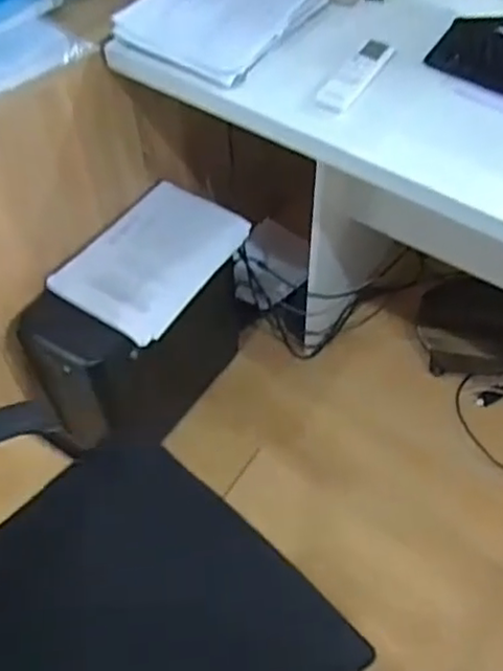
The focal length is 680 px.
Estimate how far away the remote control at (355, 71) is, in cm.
102.4
